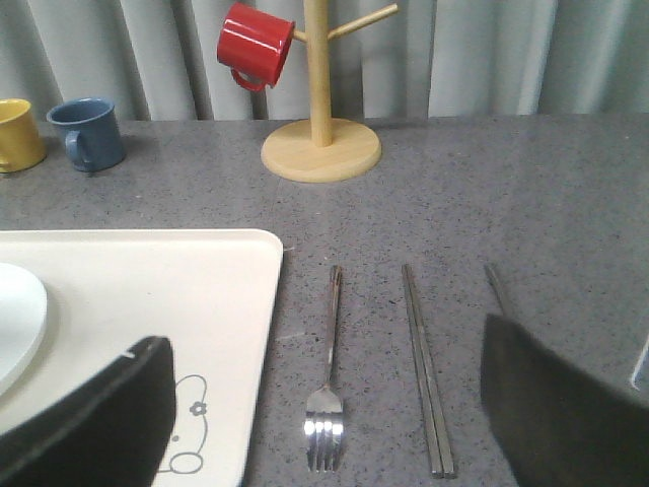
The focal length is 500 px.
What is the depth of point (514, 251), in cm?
45.6
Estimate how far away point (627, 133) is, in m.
0.622
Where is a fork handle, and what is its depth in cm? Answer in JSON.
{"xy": [337, 273], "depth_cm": 44.1}
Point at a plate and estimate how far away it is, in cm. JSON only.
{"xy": [23, 296], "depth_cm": 41.9}
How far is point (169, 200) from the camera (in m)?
0.549
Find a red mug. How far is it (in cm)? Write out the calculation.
Location: (256, 38)
Endpoints: (219, 37), (284, 60)
Apparent span = √((284 − 219)² + (60 − 37)²) = 69 px
Real span ≈ 7.0 cm
Depth = focal length × real span / apparent span = 500 × 7.0 / 69 = 50.7 cm
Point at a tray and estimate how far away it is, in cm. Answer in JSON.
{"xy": [199, 288], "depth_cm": 43.3}
